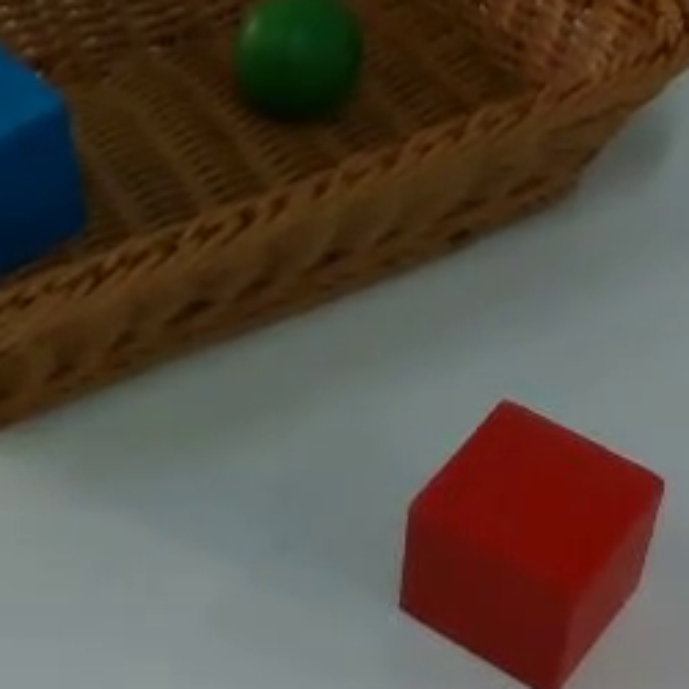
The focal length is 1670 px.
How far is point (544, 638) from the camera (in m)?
0.437
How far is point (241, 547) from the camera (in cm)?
49.1
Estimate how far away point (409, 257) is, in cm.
55.7
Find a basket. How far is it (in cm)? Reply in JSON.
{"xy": [519, 28], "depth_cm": 59.8}
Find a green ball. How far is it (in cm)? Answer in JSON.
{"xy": [299, 42], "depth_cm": 56.4}
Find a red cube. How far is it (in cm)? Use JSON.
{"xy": [533, 525], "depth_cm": 43.1}
